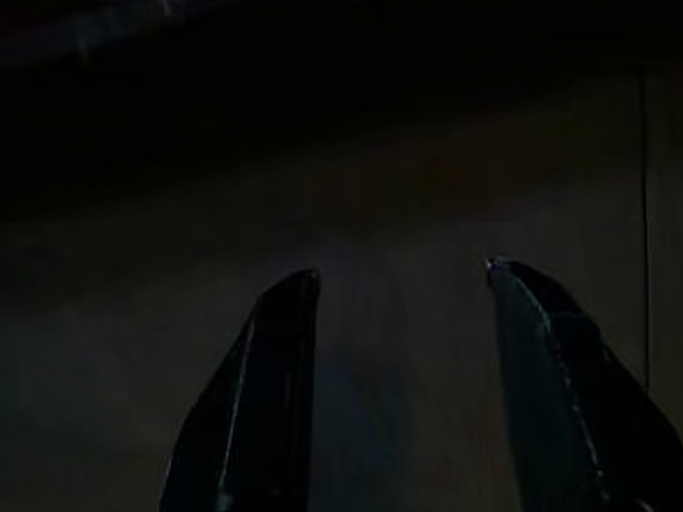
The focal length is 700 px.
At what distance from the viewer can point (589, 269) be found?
28.0cm

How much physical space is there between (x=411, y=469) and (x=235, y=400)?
0.948 feet

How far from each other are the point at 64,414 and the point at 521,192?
22.4 cm

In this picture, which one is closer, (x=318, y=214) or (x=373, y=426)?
(x=318, y=214)

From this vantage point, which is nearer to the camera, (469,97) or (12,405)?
(469,97)

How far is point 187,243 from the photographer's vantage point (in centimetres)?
26.6

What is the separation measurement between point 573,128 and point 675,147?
0.129 ft

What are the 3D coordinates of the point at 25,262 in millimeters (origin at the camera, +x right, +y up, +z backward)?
(-122, -2, -270)

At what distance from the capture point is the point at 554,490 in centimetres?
8.1

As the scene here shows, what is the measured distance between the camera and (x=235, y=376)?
3.22 inches

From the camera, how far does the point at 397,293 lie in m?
0.285

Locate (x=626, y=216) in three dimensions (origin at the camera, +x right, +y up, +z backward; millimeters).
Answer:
(109, 15, -265)

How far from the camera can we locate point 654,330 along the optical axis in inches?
11.83

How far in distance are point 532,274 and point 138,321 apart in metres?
0.218

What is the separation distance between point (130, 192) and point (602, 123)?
0.558ft

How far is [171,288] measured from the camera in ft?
0.918

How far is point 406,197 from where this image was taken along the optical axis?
25.7 cm

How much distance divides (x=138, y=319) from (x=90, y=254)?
0.036 metres

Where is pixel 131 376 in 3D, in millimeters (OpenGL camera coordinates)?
(-91, -52, -309)

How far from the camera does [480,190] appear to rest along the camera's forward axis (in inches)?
10.07

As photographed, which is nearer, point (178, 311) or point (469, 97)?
point (469, 97)
